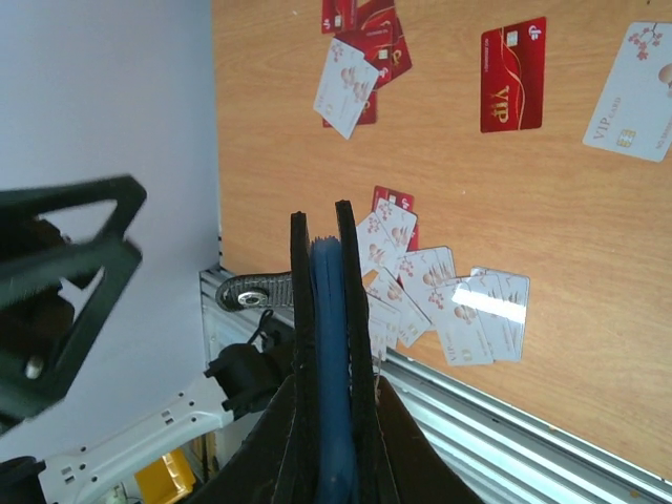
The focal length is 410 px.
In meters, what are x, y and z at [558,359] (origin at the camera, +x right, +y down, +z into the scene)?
(0.200, 0.099, 0.365)

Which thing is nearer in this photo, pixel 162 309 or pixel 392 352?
pixel 392 352

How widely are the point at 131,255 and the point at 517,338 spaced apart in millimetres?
345

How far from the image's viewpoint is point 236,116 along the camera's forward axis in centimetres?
63.8

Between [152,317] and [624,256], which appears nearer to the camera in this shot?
[624,256]

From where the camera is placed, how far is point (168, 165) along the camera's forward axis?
71.0 centimetres

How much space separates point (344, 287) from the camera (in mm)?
84

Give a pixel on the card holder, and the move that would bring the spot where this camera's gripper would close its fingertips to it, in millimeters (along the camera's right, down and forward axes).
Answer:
[327, 316], offset (-2, -21, -15)

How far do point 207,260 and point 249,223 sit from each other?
193 millimetres

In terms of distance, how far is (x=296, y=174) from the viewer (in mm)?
565

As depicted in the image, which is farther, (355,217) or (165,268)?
(165,268)

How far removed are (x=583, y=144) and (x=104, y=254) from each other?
0.337 m

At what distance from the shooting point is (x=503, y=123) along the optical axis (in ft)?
1.177

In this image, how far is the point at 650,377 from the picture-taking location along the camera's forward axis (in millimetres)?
317

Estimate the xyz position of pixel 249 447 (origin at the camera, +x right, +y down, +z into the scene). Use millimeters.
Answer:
(-13, 31, 63)

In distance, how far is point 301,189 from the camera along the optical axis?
56.4 cm

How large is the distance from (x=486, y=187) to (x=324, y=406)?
0.350 metres

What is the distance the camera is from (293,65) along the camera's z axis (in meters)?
0.529
